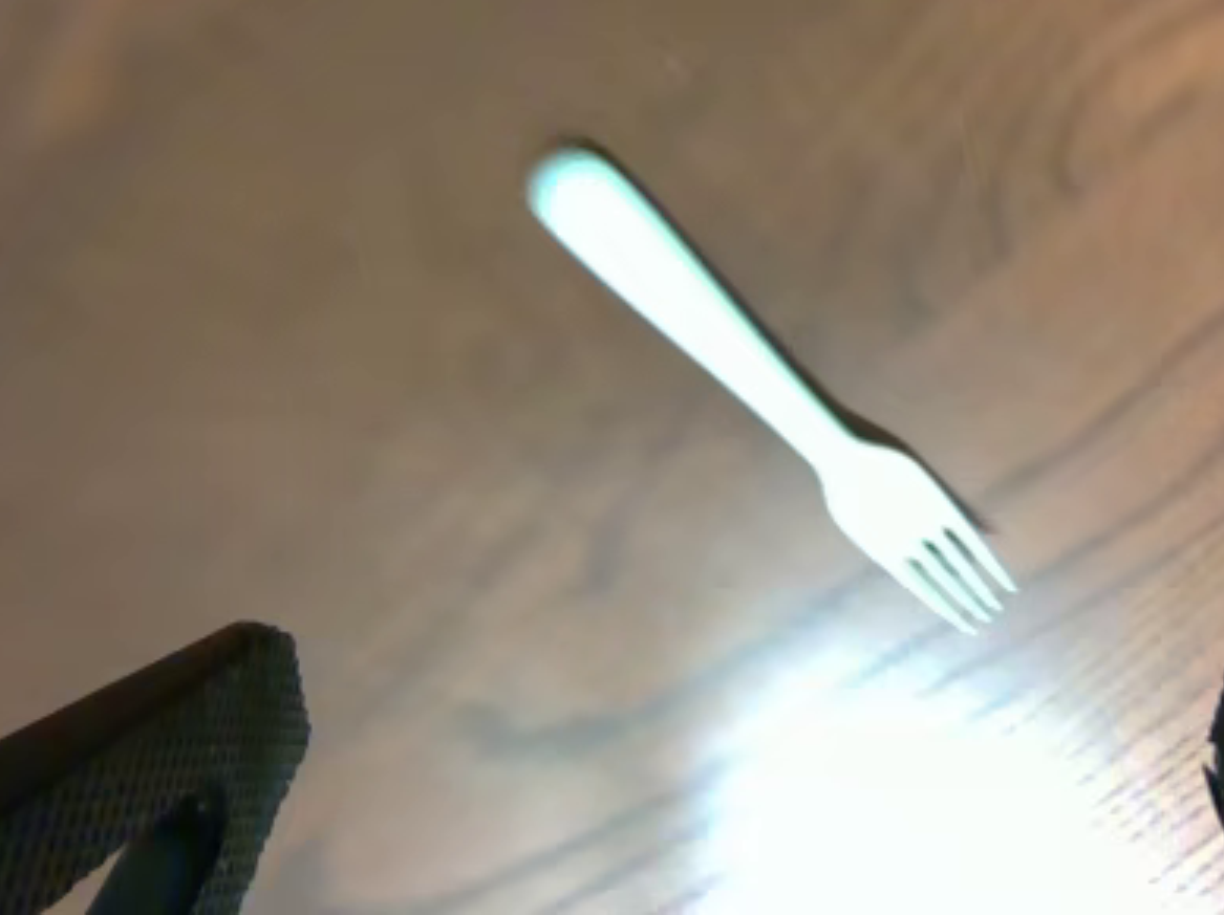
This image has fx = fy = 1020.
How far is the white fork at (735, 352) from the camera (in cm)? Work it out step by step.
True span ~ 17.0 cm
Edges: (545, 163), (995, 612)
Span in the image = sqrt((995 - 545)**2 + (612 - 163)**2) = 636 px
Distance from the camera = focal length * true span / span in the image = 1020 * 17.0 / 636 = 27.3 cm
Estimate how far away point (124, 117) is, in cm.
25.9
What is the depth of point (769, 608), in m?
0.276
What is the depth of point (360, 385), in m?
0.267
